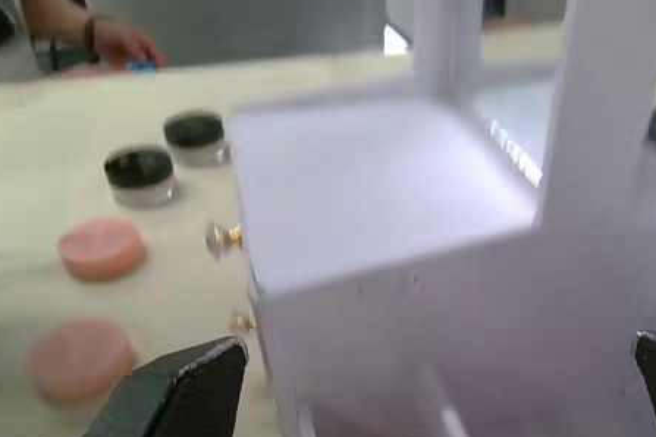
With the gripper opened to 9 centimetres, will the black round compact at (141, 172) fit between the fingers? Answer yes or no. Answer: Yes.
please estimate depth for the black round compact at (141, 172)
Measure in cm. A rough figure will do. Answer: 46 centimetres.
